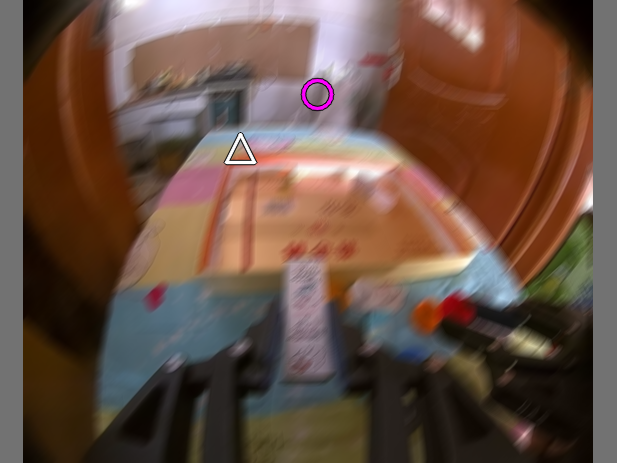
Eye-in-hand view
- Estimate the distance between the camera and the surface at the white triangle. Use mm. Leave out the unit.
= 423
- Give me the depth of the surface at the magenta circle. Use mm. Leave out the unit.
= 1659
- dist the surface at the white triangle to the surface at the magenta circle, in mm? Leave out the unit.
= 1762
